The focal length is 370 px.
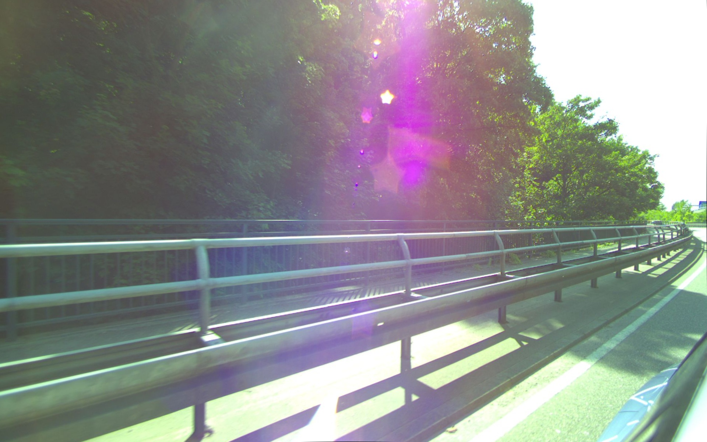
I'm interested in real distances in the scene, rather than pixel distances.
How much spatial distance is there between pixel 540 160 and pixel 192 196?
28256 millimetres

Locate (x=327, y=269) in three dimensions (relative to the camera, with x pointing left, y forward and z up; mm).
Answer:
(751, 13209, -1813)

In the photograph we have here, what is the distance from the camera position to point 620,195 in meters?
29.0

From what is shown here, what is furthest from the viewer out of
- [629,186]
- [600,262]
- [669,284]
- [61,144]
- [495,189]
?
[629,186]

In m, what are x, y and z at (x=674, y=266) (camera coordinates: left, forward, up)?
(-9.57, 10.75, -1.40)

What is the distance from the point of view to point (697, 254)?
14.4m

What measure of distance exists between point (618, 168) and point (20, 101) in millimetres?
36846

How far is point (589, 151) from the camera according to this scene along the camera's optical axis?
2682cm

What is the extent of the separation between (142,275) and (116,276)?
51 centimetres

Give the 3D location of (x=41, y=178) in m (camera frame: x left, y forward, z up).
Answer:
(5.32, 6.34, 0.63)

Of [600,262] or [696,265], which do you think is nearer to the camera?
[600,262]

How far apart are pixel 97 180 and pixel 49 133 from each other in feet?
3.82

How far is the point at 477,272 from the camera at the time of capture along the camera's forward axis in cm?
843

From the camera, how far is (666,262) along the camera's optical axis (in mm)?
11706

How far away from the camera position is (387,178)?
14695 millimetres

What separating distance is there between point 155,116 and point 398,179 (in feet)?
29.9

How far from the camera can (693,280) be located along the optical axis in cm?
892

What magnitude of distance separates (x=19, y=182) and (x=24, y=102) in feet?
6.94

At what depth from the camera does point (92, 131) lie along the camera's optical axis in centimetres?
680

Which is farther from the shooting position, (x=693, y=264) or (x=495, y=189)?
(x=495, y=189)

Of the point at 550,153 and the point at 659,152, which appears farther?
the point at 659,152

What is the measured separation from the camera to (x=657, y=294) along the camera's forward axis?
23.3ft

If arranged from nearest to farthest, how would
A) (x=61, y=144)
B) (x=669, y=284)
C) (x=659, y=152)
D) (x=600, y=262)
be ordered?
(x=600, y=262) < (x=61, y=144) < (x=669, y=284) < (x=659, y=152)
